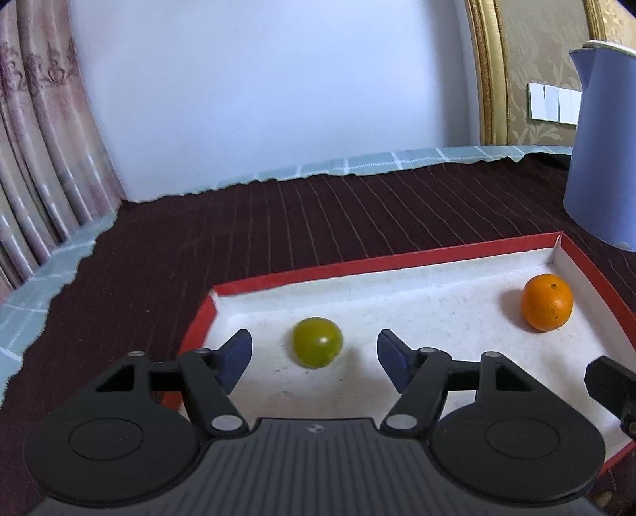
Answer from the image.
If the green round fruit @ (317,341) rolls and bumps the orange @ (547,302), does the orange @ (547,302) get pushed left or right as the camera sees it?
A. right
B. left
A
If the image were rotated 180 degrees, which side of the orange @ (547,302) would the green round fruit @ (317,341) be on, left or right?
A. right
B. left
A
